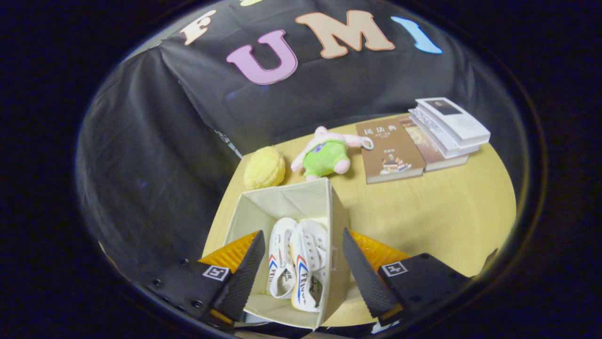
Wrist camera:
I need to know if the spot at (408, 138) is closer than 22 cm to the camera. No
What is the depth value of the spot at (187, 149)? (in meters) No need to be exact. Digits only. 0.61
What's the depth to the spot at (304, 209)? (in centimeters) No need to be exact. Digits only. 34
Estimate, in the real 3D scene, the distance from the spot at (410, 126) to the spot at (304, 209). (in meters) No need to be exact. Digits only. 0.47
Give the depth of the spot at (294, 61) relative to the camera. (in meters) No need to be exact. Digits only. 0.48
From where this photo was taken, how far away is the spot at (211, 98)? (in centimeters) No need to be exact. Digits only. 61
